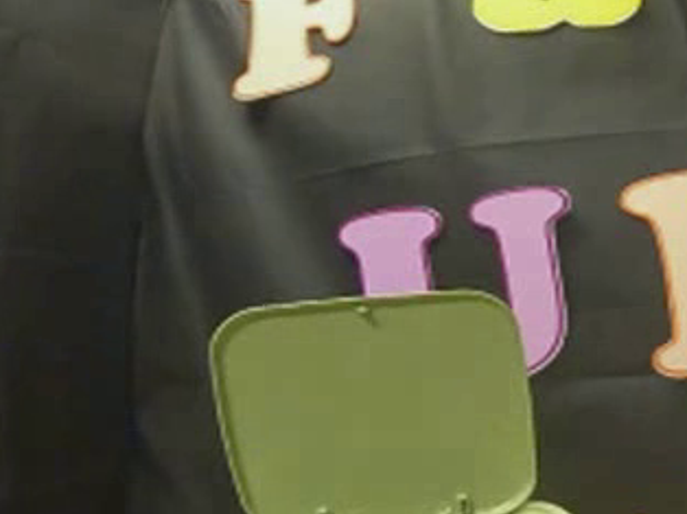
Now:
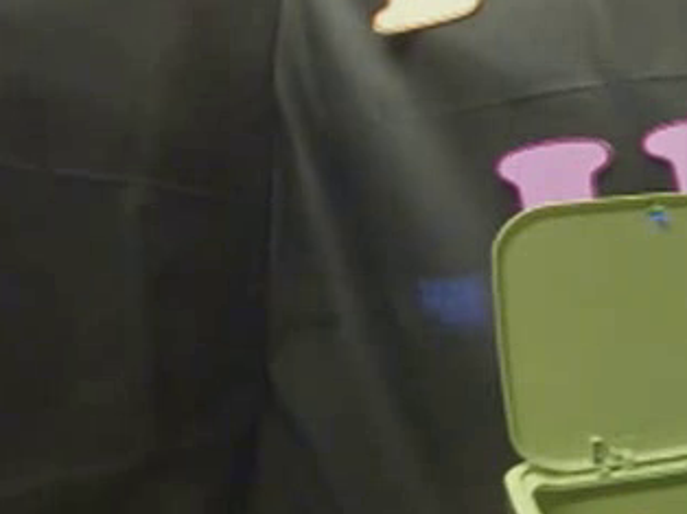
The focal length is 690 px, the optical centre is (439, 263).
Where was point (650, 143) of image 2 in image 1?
[477, 212]
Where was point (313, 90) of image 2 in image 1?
[181, 155]
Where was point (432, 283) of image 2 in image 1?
hidden
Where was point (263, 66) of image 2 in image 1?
[129, 130]
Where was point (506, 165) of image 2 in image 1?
[345, 233]
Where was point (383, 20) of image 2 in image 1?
[243, 86]
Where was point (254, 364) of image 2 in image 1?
[114, 419]
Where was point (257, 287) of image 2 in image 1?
[116, 346]
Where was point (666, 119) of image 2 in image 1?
[493, 188]
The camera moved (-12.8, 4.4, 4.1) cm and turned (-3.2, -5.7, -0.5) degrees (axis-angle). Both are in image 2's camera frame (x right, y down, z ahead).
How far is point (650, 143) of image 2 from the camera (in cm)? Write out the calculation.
Same point in image 1: (477, 212)
Lens distortion: too large to triangulate
Estimated depth ~ 82.2 cm
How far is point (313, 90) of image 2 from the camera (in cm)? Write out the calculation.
Same point in image 1: (181, 155)
Lens distortion: too large to triangulate
Estimated depth ~ 106.9 cm
